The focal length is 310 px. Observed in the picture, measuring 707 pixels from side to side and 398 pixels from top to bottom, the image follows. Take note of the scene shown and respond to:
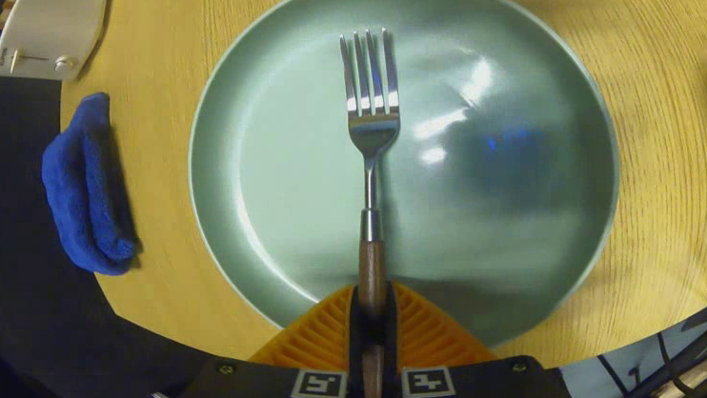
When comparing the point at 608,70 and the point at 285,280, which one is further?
the point at 285,280

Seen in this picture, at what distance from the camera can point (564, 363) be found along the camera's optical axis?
133 mm

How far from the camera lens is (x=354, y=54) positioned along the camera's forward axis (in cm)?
13.0

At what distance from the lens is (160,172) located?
0.669 feet

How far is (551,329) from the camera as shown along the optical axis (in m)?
0.134

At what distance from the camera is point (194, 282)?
21.2 centimetres

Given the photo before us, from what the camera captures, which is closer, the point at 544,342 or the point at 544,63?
the point at 544,63

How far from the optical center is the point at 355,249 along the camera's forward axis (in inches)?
6.00

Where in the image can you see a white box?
(54,15)

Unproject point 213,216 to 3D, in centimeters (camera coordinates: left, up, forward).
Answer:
(7.8, -1.3, 16.2)

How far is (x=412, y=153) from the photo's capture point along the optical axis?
5.26 inches

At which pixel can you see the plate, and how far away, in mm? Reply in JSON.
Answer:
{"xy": [253, 191], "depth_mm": 165}

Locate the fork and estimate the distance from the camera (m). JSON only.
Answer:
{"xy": [371, 97], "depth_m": 0.132}

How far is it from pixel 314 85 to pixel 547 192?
0.121 metres

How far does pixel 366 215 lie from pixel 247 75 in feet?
0.337

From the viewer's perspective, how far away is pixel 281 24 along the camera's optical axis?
12.7cm

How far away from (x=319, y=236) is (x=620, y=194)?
155 mm

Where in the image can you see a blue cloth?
(85, 188)

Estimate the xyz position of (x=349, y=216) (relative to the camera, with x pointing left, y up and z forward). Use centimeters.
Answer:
(0.2, -1.0, 15.1)

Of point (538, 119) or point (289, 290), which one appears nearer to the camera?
point (538, 119)

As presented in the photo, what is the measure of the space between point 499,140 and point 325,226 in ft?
0.310
